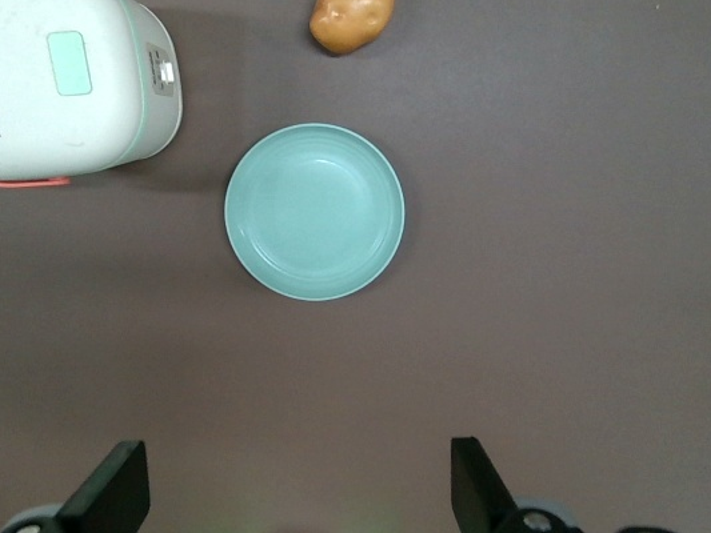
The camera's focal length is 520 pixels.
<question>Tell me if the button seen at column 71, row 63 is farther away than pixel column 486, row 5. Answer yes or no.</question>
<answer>no</answer>
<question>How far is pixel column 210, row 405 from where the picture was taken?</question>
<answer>~0.64 m</answer>
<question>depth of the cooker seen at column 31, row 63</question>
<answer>~0.36 m</answer>
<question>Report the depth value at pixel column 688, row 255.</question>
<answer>~0.61 m</answer>
